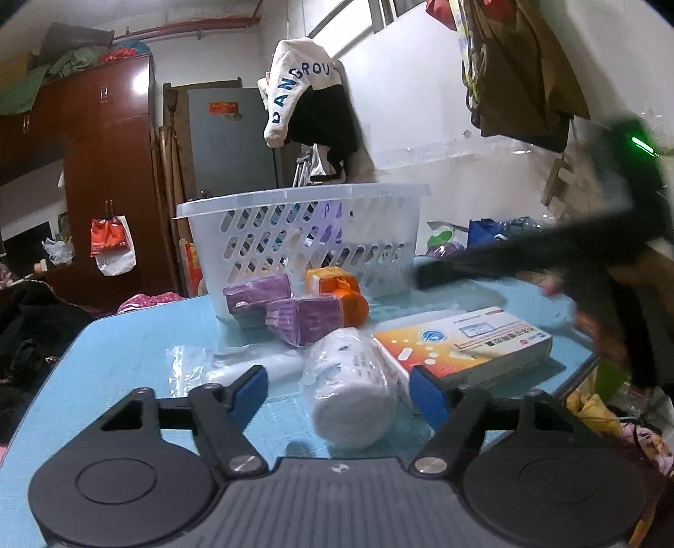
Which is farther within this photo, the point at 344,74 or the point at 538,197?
the point at 344,74

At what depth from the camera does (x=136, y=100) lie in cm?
164.7

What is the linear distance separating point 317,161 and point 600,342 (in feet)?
5.28

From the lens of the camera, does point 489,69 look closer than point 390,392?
No

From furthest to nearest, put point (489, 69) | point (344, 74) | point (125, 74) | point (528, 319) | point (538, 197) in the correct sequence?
1. point (125, 74)
2. point (344, 74)
3. point (538, 197)
4. point (489, 69)
5. point (528, 319)

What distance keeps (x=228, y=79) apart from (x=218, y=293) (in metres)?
3.04

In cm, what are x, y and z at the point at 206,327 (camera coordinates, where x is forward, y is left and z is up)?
(31.4, 13.9, -2.9)

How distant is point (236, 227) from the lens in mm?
286

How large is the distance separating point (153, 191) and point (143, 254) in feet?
1.57

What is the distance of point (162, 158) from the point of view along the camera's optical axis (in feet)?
7.06

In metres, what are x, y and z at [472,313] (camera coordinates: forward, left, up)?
(0.233, -0.107, -0.011)

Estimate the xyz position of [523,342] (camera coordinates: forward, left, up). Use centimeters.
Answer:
(18.6, -12.7, -2.9)

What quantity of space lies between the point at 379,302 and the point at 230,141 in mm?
2612

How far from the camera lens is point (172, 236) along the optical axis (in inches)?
90.72

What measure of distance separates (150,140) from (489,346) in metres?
2.52

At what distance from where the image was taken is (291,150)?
94.65 inches

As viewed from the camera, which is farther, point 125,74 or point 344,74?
point 125,74

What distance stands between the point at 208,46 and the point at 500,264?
3.42 meters

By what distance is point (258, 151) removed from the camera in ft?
8.22

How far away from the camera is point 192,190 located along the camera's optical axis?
2365 mm

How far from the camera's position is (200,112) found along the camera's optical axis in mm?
2147

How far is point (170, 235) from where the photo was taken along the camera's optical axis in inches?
88.71

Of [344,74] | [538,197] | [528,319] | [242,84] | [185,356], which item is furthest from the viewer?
[242,84]
